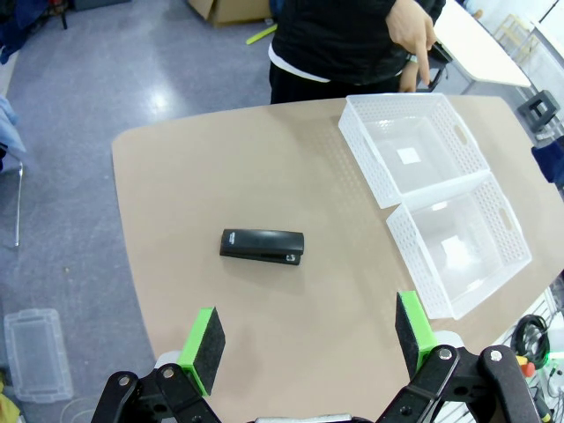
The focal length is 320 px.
true length of the black stapler at (x=265, y=246) ... 113 millimetres.
